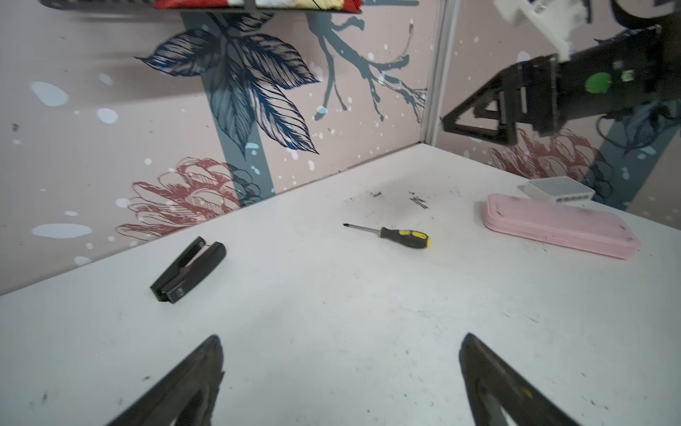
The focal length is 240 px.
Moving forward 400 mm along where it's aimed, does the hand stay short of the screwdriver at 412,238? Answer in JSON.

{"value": false}

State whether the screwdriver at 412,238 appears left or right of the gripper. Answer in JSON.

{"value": "right"}

